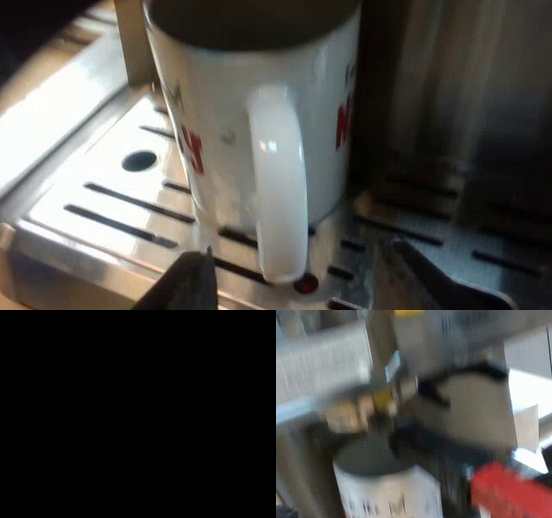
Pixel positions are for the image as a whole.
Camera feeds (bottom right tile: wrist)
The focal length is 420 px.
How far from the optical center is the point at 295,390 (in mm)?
209

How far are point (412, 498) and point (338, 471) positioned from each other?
0.060m

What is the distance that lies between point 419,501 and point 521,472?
7.04 inches

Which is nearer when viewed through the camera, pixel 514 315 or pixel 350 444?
pixel 514 315

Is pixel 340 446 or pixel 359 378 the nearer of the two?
pixel 359 378

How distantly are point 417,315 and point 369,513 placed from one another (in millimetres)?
152

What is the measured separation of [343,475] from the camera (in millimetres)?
315

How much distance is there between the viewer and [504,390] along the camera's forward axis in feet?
1.495

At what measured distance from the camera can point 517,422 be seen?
1.772ft

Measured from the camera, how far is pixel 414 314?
23.9 cm

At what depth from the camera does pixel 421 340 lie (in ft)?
0.810

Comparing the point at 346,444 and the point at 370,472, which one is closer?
the point at 370,472

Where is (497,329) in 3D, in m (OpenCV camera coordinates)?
(0.057, -0.057, 0.285)

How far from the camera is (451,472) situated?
0.712ft

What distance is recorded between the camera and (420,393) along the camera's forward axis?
337mm

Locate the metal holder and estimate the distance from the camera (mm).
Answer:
[423,445], 240 mm

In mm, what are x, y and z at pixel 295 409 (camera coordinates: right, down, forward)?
(-58, -2, 213)

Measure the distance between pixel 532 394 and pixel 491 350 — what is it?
524mm
